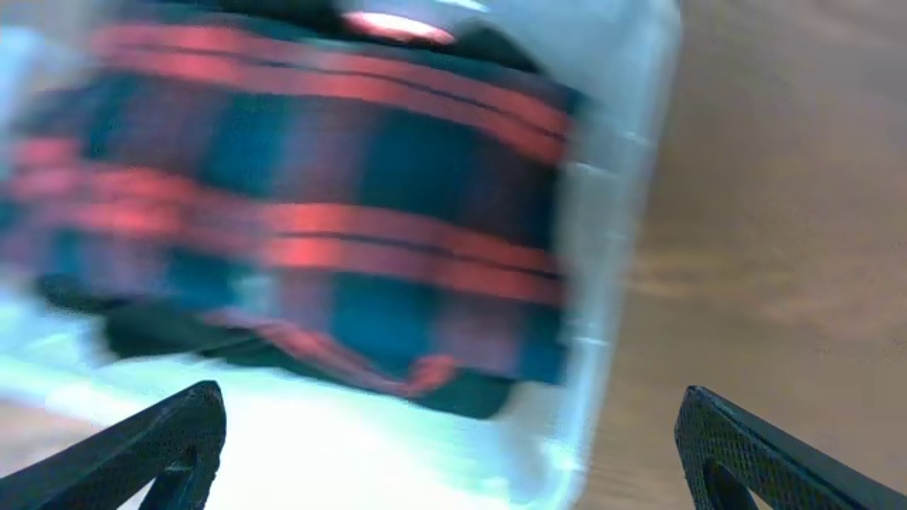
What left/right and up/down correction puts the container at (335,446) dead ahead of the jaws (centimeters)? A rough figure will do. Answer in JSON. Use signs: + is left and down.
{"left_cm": 9, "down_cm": 20}
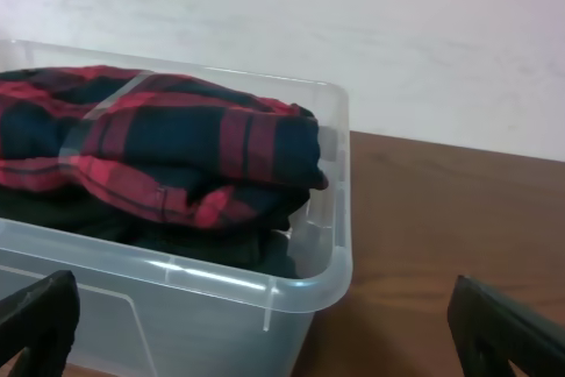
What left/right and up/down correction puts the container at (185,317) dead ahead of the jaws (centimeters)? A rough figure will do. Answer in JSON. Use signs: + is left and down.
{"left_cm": 4, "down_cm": 8}
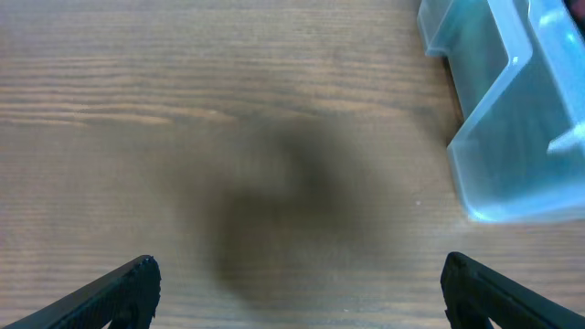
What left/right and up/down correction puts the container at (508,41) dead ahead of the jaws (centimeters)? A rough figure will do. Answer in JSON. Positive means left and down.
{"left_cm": -13, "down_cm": -6}
